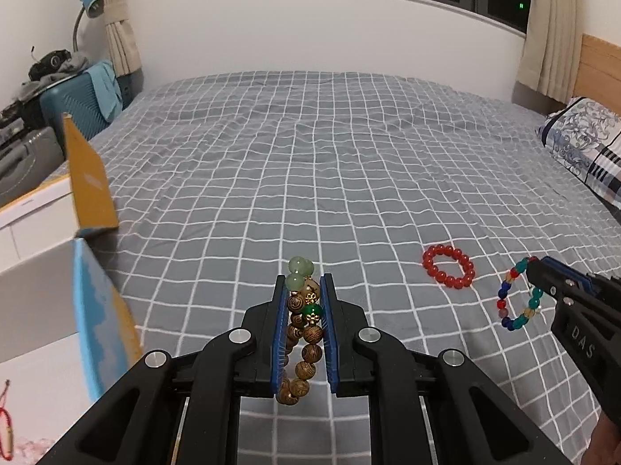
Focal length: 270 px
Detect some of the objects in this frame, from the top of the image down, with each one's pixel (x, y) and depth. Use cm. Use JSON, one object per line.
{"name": "light blue towel", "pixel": [108, 94], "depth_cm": 78.2}
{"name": "red bead bracelet", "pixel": [441, 276], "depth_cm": 30.6}

